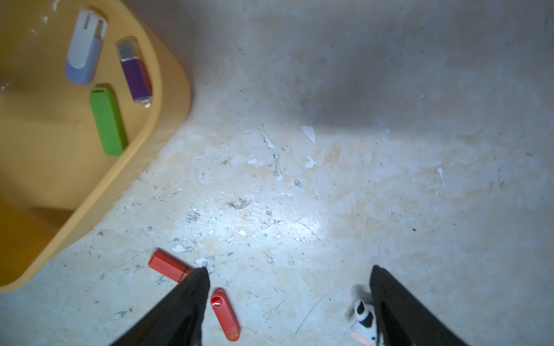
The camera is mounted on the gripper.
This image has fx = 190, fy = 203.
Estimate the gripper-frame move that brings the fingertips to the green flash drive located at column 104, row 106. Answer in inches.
6.7 inches to the left; 2.2 inches up; 4.9 inches forward

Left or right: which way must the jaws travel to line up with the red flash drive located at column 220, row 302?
left

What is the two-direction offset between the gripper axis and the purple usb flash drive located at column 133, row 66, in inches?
5.5 inches to the left; 3.5 inches up

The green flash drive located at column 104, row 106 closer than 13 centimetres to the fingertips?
no

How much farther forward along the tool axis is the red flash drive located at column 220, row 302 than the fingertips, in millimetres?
77 millimetres

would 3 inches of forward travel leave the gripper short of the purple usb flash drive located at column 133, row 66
yes

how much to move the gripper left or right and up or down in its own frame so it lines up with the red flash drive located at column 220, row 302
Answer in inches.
3.0 inches to the left; 5.6 inches down

